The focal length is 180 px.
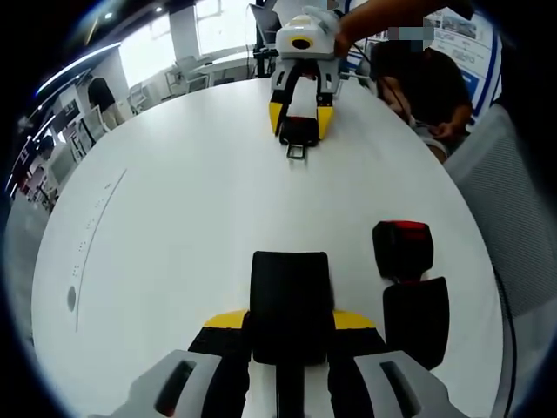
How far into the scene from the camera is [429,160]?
0.219m

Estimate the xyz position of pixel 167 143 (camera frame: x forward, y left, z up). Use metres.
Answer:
(0.254, 0.212, 0.142)

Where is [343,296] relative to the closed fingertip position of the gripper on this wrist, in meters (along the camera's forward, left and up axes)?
(0.009, -0.038, 0.004)

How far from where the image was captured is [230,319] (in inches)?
3.47

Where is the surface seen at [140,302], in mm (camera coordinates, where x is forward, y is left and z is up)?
(117, 133, -72)

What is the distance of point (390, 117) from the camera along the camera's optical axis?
0.975ft

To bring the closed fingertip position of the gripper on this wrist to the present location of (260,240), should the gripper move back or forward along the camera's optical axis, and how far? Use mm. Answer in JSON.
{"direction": "forward", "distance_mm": 35}

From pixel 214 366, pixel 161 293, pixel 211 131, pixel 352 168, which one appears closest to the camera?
pixel 214 366

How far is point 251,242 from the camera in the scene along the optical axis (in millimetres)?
150

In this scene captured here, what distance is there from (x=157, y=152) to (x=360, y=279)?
34.1 centimetres

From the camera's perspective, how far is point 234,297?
12.5 centimetres

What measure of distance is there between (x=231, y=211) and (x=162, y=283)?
9.4cm

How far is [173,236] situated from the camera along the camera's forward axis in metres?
0.154

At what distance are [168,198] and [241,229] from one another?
0.349 ft

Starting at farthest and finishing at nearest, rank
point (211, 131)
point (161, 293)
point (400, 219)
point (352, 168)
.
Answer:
1. point (211, 131)
2. point (352, 168)
3. point (400, 219)
4. point (161, 293)

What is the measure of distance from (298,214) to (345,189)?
0.193ft

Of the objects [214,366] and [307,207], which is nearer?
[214,366]

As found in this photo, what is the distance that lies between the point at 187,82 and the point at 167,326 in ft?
7.653

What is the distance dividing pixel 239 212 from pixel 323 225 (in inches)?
3.02

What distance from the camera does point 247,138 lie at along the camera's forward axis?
0.774ft

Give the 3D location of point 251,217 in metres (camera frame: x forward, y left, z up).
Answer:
(0.163, 0.031, 0.005)

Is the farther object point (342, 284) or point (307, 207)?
point (307, 207)

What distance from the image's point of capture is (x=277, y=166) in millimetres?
200

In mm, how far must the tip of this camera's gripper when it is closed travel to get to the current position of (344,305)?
39

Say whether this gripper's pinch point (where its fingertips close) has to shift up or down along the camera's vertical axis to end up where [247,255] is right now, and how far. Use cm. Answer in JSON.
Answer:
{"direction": "up", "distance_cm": 3.3}

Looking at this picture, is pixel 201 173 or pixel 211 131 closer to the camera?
pixel 201 173

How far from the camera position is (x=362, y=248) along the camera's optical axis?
14.5 cm
